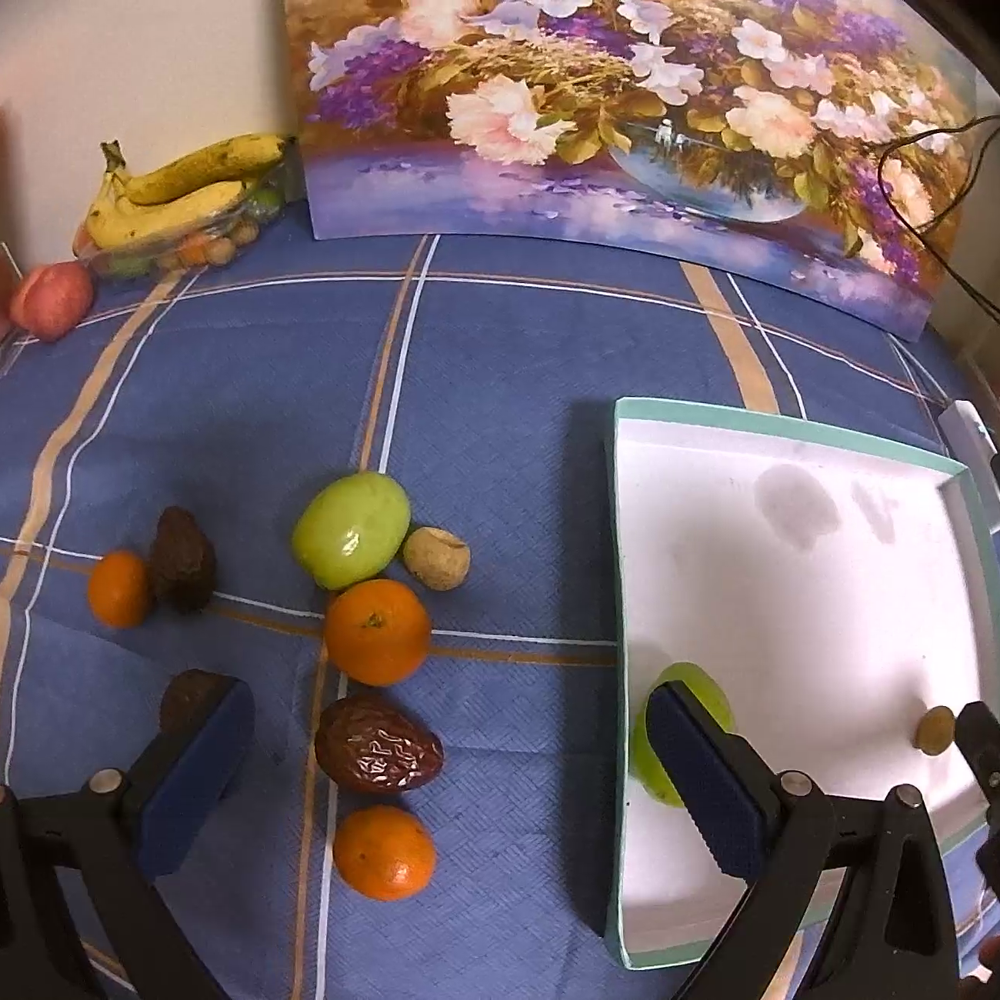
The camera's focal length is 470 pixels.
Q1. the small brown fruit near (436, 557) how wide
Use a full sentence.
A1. Measured across, the small brown fruit near (436, 557) comes to 27 mm.

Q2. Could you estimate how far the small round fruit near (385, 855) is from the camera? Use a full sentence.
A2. The small round fruit near (385, 855) appears at a camera distance of 126 mm.

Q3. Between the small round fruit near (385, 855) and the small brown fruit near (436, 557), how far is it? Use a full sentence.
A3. The real-world distance between the small brown fruit near (436, 557) and the small round fruit near (385, 855) is approximately 109 mm.

